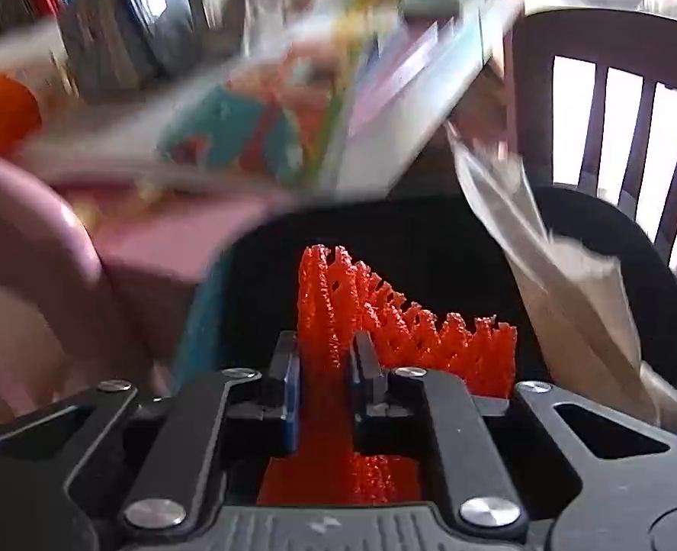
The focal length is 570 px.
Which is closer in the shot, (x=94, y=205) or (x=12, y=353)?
(x=94, y=205)

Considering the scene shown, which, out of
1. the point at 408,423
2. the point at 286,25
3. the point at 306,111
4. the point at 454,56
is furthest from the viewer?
the point at 454,56

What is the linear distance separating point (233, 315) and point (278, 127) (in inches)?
5.33

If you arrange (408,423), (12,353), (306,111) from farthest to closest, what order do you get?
(12,353)
(306,111)
(408,423)

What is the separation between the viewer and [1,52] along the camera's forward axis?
460 mm

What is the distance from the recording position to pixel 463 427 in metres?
0.08

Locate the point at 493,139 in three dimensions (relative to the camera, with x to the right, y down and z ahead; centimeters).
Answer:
(40.8, -34.9, 142.9)

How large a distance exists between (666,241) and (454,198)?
12.89 inches

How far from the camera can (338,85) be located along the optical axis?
38.5 centimetres

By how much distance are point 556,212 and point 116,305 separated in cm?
26.6

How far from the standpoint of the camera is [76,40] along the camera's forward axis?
1.384 ft

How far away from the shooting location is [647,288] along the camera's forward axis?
0.847ft

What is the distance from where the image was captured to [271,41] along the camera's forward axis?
468 millimetres

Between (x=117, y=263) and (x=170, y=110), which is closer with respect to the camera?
(x=117, y=263)

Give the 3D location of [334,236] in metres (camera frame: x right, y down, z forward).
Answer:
(-0.002, -0.022, 0.326)

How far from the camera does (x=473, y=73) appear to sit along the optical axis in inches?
26.23

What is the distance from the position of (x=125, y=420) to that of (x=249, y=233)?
0.23m

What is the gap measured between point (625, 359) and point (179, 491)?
0.13 meters

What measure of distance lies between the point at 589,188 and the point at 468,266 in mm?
87

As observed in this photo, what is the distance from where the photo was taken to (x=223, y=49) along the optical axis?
0.44m

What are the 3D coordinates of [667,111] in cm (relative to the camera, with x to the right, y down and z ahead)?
(30.7, -14.3, 45.2)

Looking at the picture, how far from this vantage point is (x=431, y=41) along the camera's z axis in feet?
1.75

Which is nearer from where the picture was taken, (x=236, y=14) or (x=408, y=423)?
(x=408, y=423)
